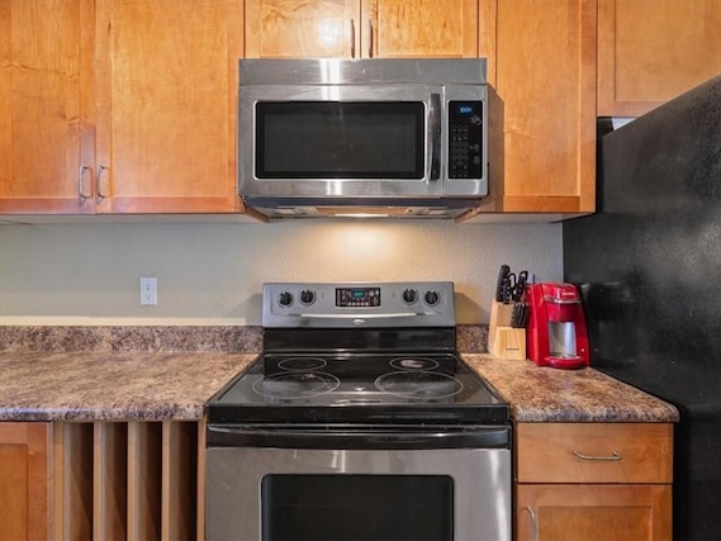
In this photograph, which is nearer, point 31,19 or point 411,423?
point 411,423

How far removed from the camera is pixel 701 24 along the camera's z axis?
141 centimetres

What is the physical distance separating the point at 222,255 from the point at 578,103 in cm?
135

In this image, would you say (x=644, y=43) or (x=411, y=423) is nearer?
(x=411, y=423)

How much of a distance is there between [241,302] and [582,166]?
129 cm

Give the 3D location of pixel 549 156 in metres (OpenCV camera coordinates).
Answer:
(0.58, -0.35, 1.44)

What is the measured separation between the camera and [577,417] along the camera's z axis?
1139 millimetres

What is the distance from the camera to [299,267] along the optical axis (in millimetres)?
1812

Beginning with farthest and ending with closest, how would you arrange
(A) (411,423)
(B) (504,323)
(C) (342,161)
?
(B) (504,323) > (C) (342,161) > (A) (411,423)

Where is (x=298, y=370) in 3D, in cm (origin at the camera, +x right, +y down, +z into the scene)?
(-21, 33, 155)

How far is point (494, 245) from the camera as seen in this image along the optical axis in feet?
5.92

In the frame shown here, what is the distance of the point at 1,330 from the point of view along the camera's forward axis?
179 centimetres

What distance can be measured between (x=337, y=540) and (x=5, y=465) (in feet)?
2.80

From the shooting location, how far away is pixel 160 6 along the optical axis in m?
1.44

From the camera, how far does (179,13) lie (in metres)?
1.44

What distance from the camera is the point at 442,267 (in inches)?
71.1

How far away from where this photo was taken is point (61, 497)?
46.1 inches

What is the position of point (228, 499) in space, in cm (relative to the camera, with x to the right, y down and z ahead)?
(-32, 56, 114)

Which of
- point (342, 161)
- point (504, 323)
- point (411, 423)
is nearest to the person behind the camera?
point (411, 423)

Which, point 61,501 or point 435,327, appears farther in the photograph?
point 435,327

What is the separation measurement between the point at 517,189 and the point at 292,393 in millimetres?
909

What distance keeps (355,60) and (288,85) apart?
0.21m

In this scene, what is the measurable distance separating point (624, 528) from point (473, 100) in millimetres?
1193
